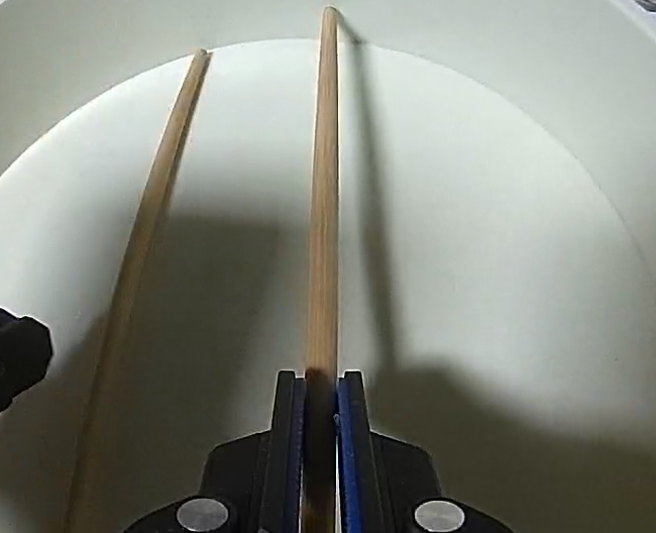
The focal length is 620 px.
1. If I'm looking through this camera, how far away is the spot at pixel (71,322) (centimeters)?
From where the picture was taken, the spot at pixel (71,322) is about 18.8 centimeters away.
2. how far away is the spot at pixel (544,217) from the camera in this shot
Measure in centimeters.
The z-distance from the camera to the spot at pixel (544,217) is 16.2 centimeters.
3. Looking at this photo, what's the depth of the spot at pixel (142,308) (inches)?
The distance from the camera to the spot at pixel (142,308) is 7.2 inches.
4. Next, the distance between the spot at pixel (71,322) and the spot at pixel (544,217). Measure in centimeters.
From the spot at pixel (71,322) to the spot at pixel (544,217) it is 14.7 centimeters.
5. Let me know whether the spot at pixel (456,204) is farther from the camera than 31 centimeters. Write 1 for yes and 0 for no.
0
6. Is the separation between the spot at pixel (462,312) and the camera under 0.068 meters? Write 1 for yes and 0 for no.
0
